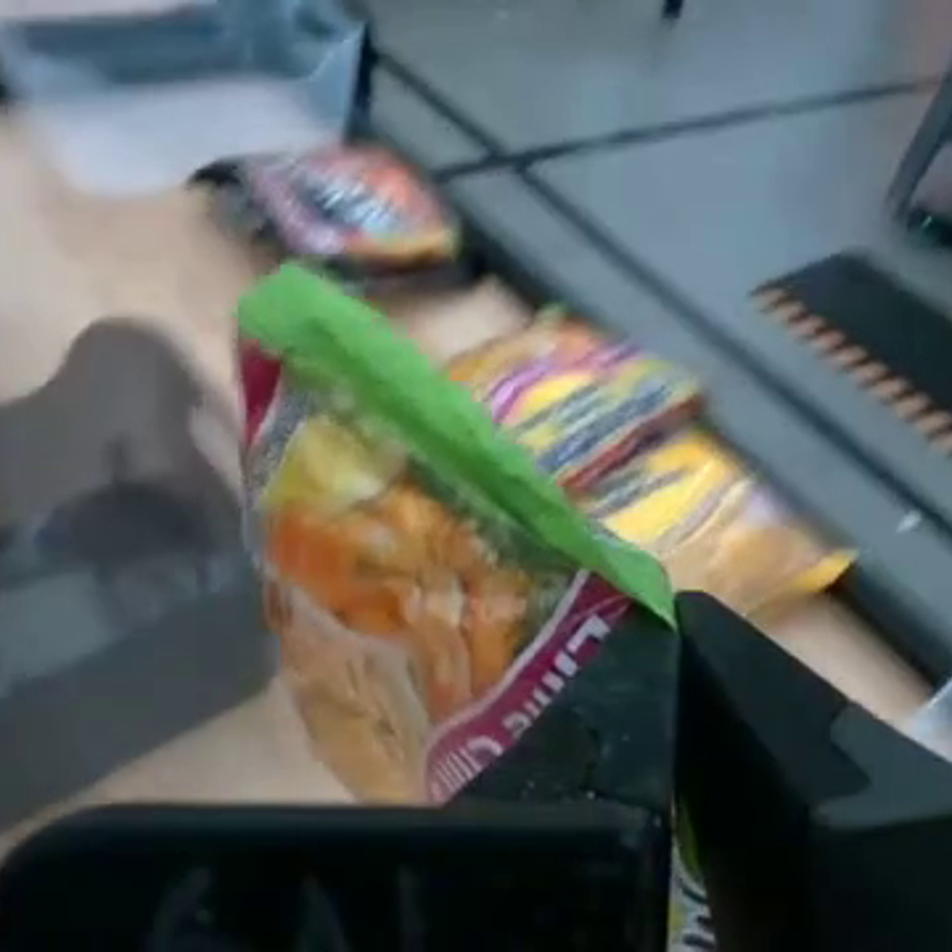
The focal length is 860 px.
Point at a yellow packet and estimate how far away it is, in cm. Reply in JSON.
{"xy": [678, 501], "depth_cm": 38.6}
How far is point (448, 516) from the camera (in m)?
0.112
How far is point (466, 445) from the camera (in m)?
0.109
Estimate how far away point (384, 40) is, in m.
2.725
